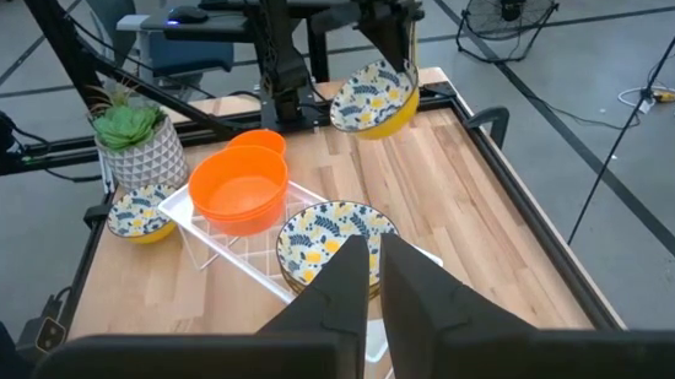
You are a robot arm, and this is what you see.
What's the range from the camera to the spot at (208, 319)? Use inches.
22.6 inches
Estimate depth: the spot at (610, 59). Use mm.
2681 millimeters
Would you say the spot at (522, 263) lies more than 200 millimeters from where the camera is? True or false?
true
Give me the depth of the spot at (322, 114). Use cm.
88.0 centimeters
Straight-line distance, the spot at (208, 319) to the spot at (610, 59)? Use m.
3.128 meters
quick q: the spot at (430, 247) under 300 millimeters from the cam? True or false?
false
